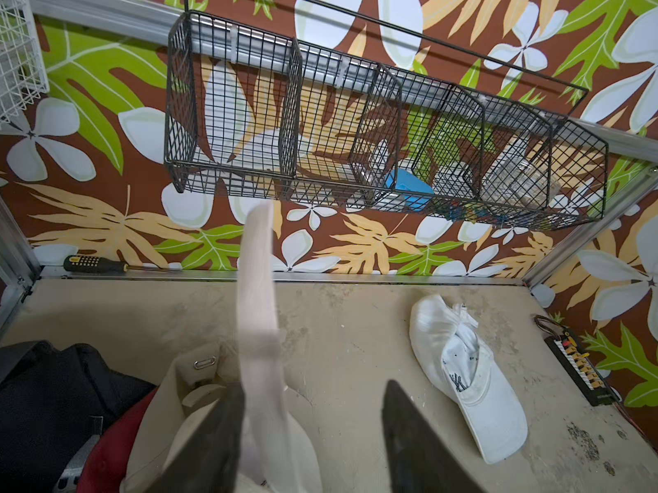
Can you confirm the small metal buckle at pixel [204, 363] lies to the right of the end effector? Nope.
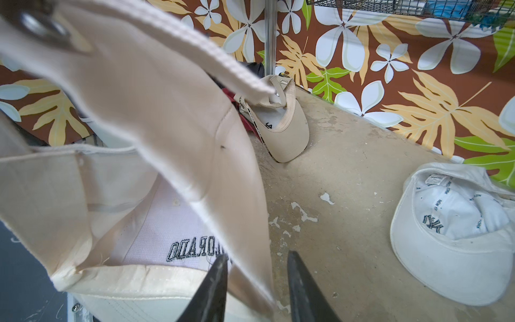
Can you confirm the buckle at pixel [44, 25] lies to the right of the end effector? Nope.
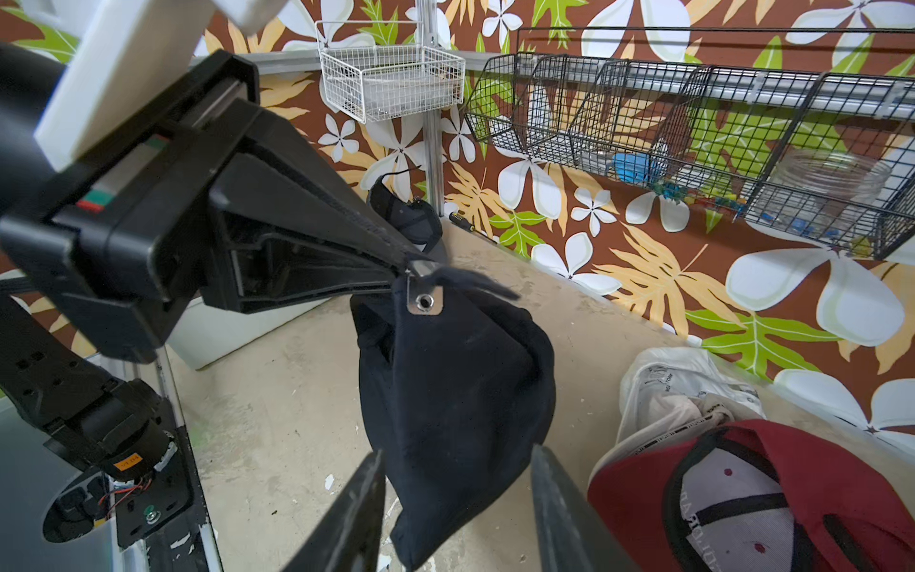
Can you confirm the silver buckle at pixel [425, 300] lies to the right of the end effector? Nope.
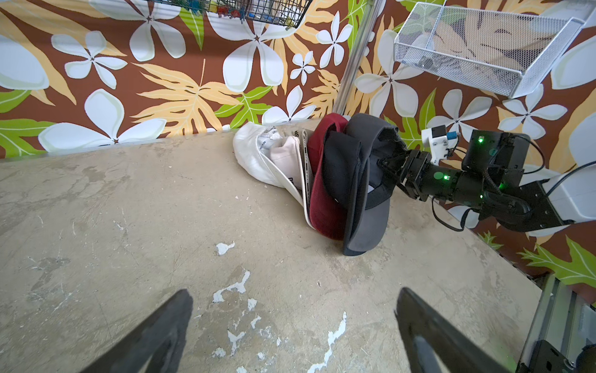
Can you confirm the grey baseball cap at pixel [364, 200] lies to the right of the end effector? Yep.
